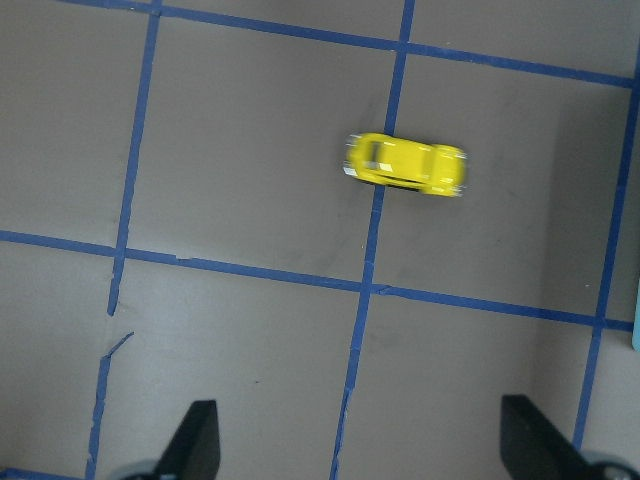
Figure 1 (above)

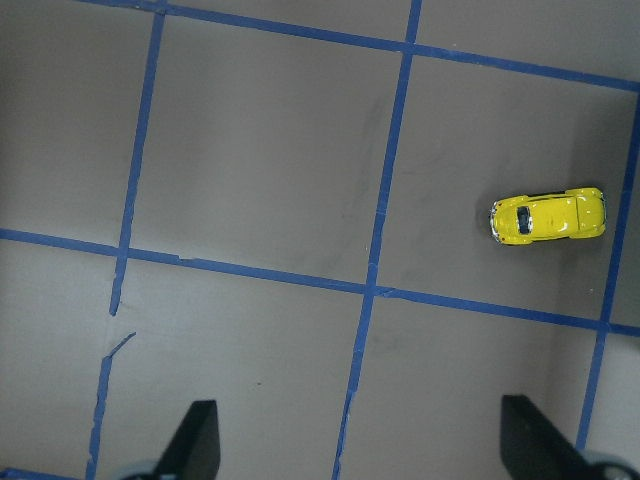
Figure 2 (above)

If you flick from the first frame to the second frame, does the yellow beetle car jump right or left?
Right.

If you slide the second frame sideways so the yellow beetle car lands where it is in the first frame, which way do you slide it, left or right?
Left.

